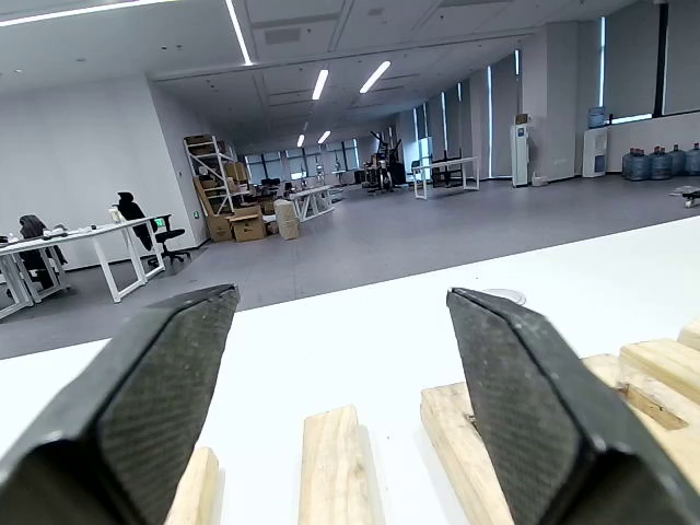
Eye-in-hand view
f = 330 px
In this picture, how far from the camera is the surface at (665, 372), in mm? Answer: About 214 mm
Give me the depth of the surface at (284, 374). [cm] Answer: About 30.7 cm
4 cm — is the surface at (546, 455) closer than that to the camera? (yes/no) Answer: No
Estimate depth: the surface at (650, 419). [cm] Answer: About 17.4 cm
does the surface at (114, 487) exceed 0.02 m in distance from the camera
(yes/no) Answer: Yes
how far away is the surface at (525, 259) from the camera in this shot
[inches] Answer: About 19.8 in
